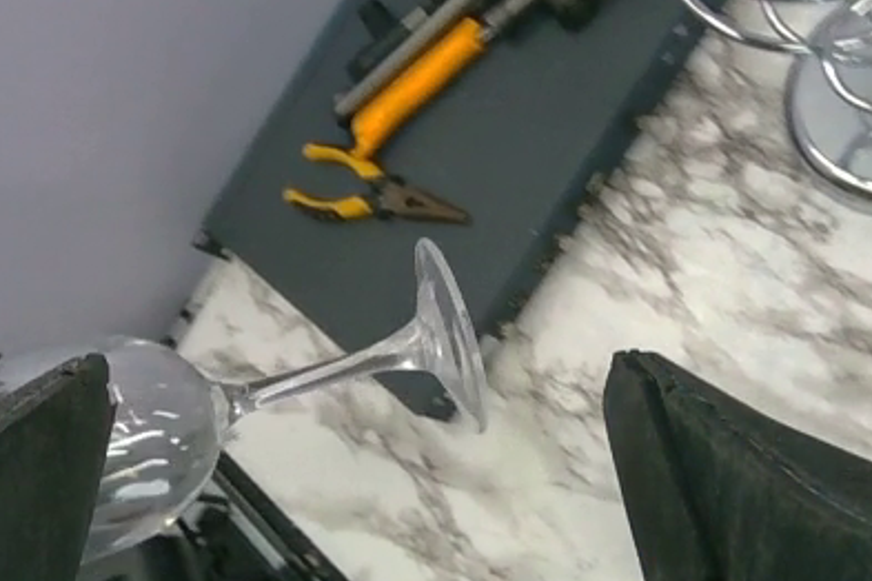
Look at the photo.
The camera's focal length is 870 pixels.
Prompt: How far apart are the fingertips and the stem @ <240, 400> (centimetres)?
Response: around 15.4 cm

